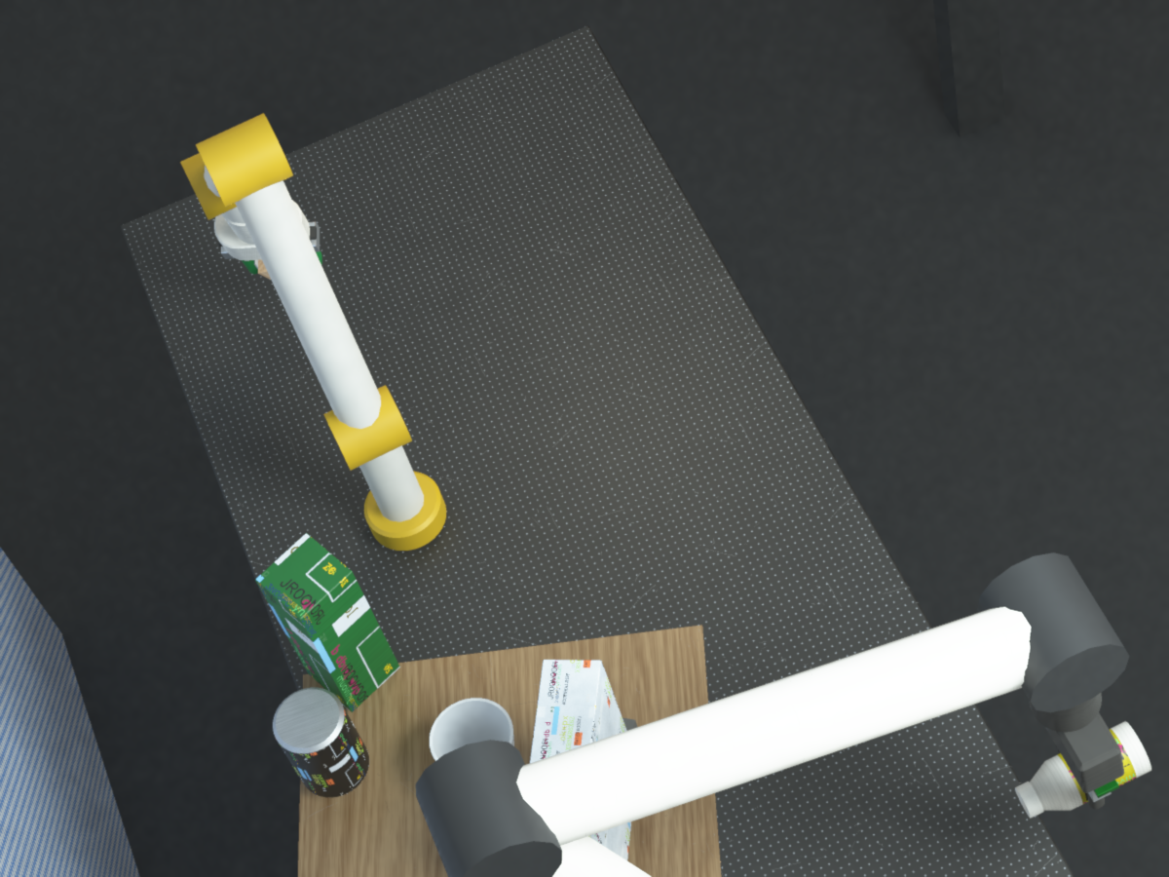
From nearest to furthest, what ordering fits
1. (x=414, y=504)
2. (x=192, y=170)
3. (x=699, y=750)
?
(x=699, y=750) → (x=192, y=170) → (x=414, y=504)

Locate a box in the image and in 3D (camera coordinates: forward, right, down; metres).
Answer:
[328, 622], at (2.570, -0.256, 0.184)

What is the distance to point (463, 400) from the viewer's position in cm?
289.3

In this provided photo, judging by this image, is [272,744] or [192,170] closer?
[192,170]

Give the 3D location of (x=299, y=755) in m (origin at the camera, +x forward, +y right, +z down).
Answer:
(2.562, -0.284, 0.316)

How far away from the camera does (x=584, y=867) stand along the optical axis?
2.030m

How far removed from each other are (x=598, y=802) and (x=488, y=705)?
64.9cm

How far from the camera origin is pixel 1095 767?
2142 mm

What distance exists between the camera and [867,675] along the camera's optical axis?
200.0cm

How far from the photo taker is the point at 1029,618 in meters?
2.028

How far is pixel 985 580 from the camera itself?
11.479 ft

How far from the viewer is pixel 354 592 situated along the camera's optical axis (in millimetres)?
2574

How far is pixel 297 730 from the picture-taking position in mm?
2567

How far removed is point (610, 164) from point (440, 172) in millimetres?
207

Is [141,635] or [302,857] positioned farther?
[141,635]

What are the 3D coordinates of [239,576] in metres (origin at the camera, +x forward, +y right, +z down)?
(3.724, -0.501, 0.200)

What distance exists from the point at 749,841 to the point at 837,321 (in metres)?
1.389

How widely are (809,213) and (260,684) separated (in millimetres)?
1090
